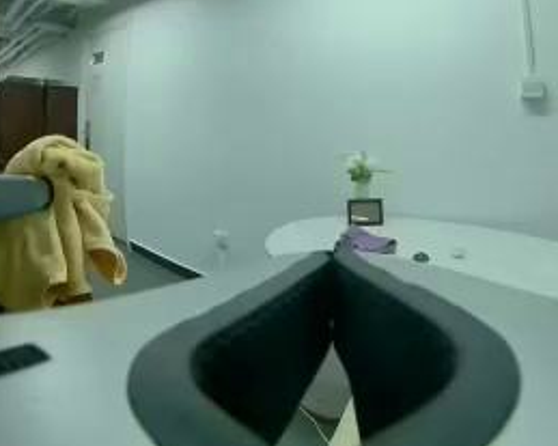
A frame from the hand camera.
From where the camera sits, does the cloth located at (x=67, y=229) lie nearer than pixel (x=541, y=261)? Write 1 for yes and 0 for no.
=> 1
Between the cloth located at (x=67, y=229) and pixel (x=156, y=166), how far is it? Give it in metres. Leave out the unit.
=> 2.399
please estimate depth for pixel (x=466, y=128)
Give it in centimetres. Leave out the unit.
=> 116.1
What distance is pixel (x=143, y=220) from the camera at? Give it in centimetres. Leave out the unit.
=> 278.1
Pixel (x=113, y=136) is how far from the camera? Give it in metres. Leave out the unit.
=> 2.828
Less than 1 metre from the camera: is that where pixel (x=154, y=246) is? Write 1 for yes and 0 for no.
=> 0
